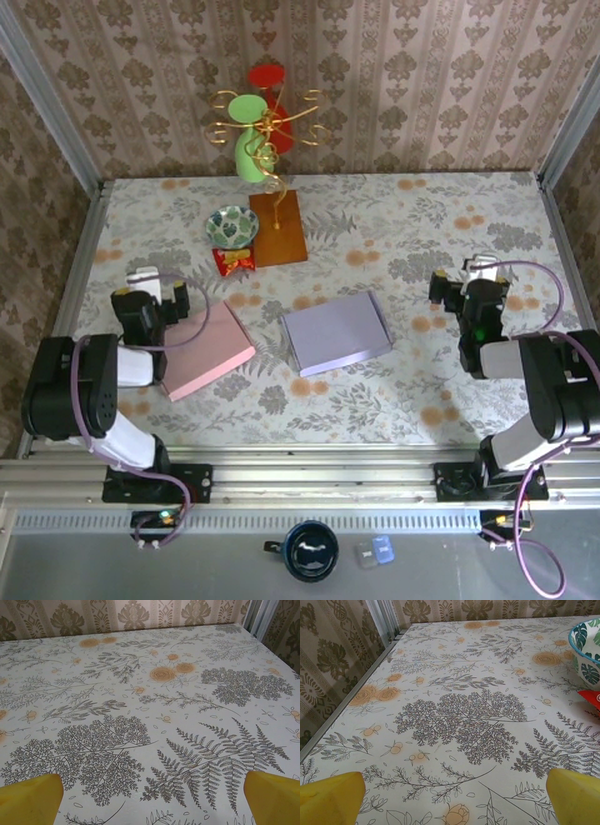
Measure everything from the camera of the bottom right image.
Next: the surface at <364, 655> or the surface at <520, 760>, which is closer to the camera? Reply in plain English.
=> The surface at <520, 760> is closer to the camera.
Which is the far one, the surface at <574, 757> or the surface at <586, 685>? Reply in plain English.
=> I'd go with the surface at <586, 685>.
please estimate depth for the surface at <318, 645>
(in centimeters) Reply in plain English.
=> Roughly 29.4 cm from the viewpoint.
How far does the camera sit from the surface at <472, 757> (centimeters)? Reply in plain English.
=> Maybe 17.9 cm.
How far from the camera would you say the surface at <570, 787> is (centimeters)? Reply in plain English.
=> Estimated at 7.6 cm.
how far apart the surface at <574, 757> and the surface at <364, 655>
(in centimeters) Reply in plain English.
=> Around 41.7 cm, point to point.
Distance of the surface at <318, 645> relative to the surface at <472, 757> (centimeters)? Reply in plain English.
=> That's roughly 30.5 cm.
